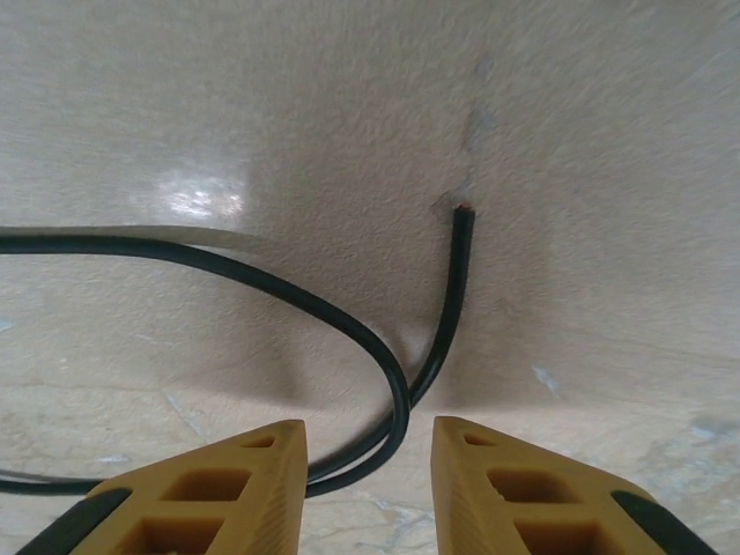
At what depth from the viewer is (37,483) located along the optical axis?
12.8 centimetres

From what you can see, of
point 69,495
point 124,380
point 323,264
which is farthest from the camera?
point 69,495

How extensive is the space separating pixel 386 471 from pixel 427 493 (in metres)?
0.014

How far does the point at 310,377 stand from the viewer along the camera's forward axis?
9.7 centimetres

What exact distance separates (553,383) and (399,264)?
0.143 ft

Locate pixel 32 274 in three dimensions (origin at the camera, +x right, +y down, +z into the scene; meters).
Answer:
(-0.063, 0.000, 0.085)

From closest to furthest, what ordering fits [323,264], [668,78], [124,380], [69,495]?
[668,78], [323,264], [124,380], [69,495]

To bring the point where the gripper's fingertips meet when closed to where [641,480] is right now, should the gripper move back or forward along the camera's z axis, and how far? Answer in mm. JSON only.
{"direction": "forward", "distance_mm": 18}

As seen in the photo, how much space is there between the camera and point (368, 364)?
9.4cm

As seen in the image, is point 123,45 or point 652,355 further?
point 652,355

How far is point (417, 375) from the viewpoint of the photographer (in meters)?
0.095

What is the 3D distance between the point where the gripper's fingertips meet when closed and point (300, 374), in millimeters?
20

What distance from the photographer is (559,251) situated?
0.250 feet

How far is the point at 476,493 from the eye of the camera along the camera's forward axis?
6.4 centimetres

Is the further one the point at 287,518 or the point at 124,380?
the point at 124,380

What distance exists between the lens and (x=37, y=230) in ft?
0.262

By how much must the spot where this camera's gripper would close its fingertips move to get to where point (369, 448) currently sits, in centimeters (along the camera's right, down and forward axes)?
(0.0, 0.7, 1.4)

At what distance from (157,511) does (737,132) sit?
0.095 m

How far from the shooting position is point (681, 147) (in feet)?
0.214

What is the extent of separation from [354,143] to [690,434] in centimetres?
9.8

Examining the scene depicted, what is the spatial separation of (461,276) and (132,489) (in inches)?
2.36

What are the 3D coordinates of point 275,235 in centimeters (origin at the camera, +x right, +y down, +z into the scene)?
(-1.6, -0.7, 7.8)

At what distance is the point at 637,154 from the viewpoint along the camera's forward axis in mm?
66

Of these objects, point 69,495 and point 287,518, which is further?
point 69,495

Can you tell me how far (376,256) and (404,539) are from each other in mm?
100

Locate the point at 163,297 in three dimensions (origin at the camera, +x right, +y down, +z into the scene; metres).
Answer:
(-0.039, 0.004, 0.087)

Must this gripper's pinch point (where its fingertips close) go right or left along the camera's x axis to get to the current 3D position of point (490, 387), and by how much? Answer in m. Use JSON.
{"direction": "right", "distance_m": 0.025}
